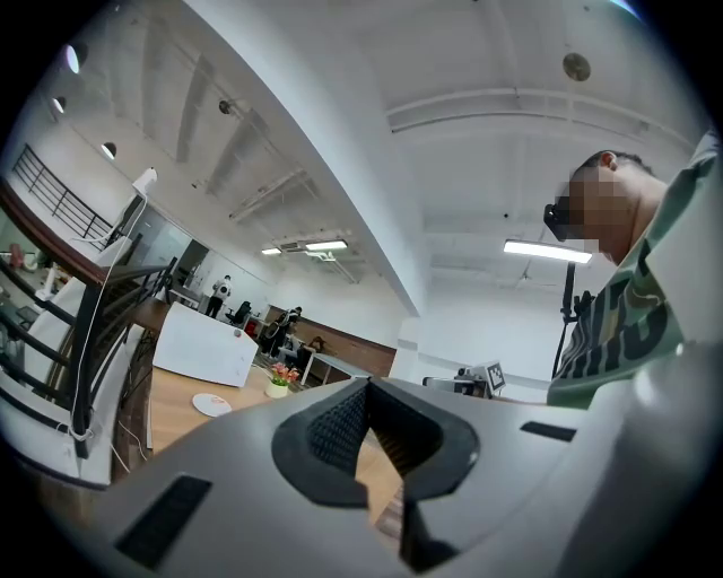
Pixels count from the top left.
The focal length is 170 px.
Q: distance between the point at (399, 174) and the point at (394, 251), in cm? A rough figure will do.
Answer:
96 cm
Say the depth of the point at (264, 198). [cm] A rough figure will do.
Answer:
326 cm
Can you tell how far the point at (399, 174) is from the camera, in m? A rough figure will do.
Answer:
1.79 m
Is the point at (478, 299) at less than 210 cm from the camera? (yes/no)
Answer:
no
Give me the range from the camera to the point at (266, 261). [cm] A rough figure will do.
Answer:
590 cm
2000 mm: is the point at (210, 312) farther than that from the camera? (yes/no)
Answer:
yes
